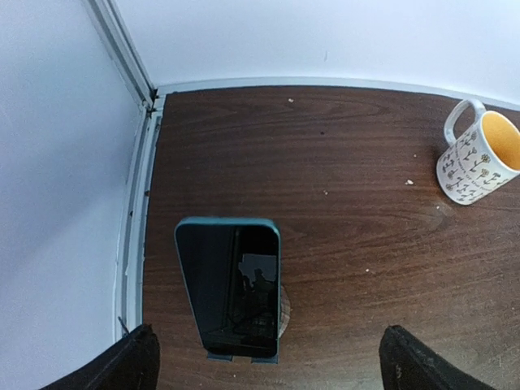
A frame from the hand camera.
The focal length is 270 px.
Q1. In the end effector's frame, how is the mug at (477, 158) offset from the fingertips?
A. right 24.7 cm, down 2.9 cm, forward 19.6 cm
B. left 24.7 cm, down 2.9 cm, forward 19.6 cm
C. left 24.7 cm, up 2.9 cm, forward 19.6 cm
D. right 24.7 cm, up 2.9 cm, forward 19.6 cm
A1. D. right 24.7 cm, up 2.9 cm, forward 19.6 cm

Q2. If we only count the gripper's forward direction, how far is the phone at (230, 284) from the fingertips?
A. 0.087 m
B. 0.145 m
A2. A. 0.087 m

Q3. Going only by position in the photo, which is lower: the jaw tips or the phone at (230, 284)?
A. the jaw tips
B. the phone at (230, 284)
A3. A. the jaw tips

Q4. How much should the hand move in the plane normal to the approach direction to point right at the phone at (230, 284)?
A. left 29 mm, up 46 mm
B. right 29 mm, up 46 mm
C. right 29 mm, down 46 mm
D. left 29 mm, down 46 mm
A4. D. left 29 mm, down 46 mm

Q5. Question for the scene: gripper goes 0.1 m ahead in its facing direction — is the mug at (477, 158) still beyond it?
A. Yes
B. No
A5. A. Yes

